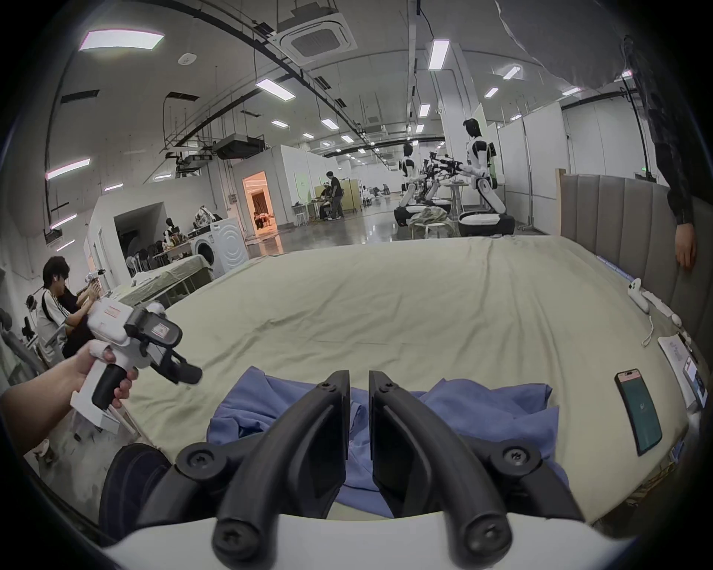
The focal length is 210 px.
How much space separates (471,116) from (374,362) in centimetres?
666.8

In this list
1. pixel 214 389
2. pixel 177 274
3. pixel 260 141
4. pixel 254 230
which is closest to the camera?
pixel 214 389

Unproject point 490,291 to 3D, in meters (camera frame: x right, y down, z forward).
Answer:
(0.346, 0.015, 0.475)

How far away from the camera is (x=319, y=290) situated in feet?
2.149

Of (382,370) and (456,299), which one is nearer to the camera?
(382,370)

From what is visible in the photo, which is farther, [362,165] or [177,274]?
[362,165]

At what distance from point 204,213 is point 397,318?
302.3 cm

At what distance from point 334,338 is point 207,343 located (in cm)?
35.3

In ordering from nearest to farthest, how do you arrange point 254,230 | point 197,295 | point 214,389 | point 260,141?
point 214,389, point 197,295, point 260,141, point 254,230

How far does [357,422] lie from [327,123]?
8274 mm

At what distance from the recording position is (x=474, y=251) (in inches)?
30.23

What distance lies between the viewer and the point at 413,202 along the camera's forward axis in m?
4.050

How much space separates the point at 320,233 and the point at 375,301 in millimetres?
4472

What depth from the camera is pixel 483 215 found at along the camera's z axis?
213.5 centimetres

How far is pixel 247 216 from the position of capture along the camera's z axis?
282.15 inches

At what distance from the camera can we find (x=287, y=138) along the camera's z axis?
7157 millimetres

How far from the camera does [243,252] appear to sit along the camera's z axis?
2807 millimetres

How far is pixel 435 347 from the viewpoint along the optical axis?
34.8 centimetres

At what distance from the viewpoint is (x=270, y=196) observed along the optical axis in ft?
22.451

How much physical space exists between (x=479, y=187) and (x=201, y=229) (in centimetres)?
354.7

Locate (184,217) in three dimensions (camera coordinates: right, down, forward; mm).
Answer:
(-5676, -2242, 5204)

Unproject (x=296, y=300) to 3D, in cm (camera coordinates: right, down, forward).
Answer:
(-17.8, 4.6, 61.2)

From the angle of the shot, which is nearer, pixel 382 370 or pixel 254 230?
pixel 382 370
